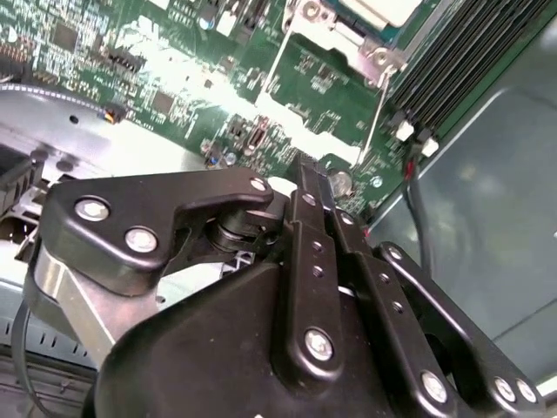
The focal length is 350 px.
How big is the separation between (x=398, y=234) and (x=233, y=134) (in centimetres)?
12.4

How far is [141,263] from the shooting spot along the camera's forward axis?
0.219ft

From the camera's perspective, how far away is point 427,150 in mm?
206

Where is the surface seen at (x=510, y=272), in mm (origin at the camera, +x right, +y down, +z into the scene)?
(100, 28, 147)

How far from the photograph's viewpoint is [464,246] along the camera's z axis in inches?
6.85

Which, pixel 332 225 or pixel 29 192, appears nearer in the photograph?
pixel 332 225

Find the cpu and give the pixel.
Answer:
(383, 8)

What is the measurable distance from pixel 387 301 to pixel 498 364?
0.118 feet

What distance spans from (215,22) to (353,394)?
0.554 feet

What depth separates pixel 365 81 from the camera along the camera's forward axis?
20.1 cm

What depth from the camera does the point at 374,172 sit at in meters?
0.235

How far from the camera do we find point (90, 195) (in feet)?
0.244

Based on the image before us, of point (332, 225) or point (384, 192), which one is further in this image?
point (384, 192)

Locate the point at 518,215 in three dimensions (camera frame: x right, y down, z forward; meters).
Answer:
(0.109, 0.004, 0.155)

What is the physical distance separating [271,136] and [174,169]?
0.077 meters

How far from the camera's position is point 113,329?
64 millimetres

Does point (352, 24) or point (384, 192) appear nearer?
point (352, 24)

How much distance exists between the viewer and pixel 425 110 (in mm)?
206
